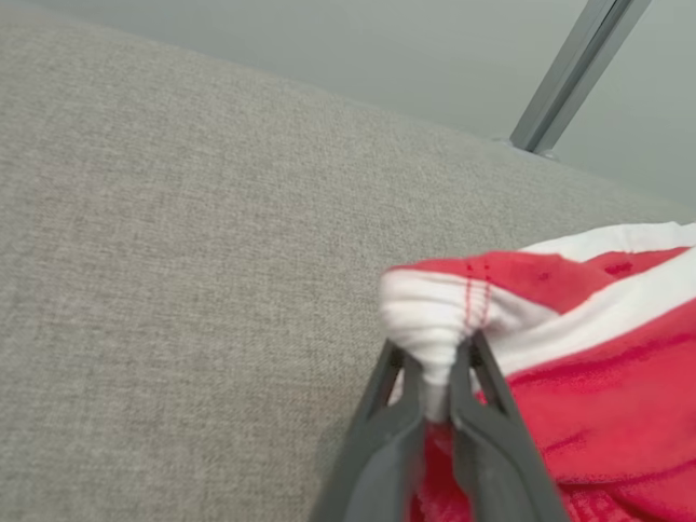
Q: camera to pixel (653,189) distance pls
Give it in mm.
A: Around 698 mm
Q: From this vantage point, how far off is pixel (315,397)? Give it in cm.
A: Around 14 cm
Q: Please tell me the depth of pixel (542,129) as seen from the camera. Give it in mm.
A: Around 643 mm
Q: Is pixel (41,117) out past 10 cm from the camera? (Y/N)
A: Y
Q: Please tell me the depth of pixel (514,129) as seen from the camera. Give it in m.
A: Around 0.63 m
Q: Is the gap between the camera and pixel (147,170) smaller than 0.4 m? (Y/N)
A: Y
